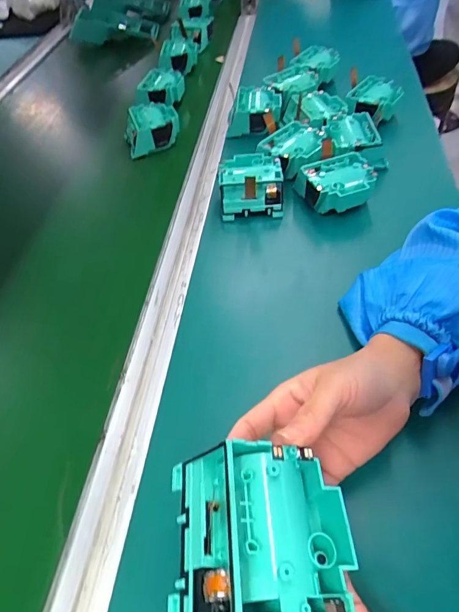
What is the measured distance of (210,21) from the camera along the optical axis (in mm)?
819

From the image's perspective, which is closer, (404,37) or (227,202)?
(227,202)

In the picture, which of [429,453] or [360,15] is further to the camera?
[360,15]

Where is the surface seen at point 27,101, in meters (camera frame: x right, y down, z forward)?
(-0.451, -0.458, 0.913)

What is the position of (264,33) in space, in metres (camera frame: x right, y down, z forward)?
(0.078, -0.599, 0.899)

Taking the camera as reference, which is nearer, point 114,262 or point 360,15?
point 360,15

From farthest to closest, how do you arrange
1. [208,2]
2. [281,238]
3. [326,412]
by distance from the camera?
[208,2] → [281,238] → [326,412]

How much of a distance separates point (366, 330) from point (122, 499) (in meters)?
0.235

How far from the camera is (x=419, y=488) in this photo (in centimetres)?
32.7

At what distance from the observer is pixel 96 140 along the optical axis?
1.019 metres

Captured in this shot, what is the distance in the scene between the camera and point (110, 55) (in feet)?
2.918

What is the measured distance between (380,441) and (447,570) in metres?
0.113

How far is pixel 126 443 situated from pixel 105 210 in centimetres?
93.0

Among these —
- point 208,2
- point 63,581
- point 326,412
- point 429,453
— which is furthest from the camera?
point 208,2

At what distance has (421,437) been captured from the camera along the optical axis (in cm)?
34.4

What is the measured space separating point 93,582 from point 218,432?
0.724ft

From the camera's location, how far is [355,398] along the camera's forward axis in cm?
23.9

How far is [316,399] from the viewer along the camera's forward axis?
9.25 inches

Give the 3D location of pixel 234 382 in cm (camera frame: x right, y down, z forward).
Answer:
(0.6, 9.1, 48.5)

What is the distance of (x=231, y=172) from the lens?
483mm

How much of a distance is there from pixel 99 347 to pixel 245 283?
0.895 metres

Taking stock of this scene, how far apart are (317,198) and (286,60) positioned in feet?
1.063

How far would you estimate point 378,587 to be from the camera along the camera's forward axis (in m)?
0.284
